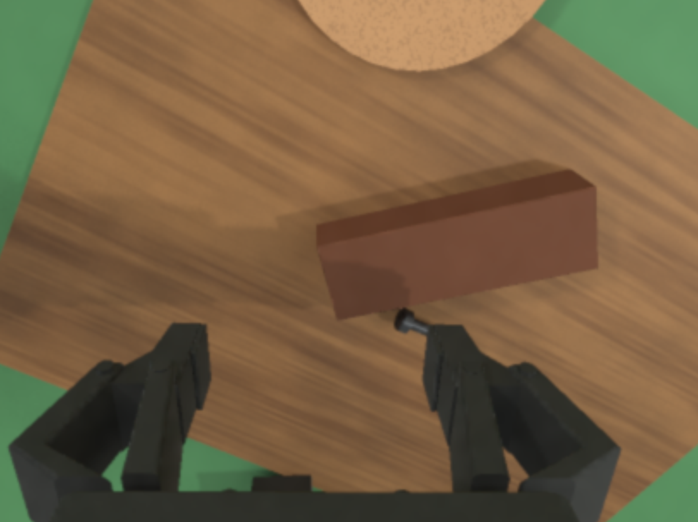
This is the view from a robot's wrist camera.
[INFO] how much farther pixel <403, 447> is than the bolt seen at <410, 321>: 2 inches
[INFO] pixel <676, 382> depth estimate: 9 inches
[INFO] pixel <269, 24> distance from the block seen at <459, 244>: 4 inches
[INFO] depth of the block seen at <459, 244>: 7 inches
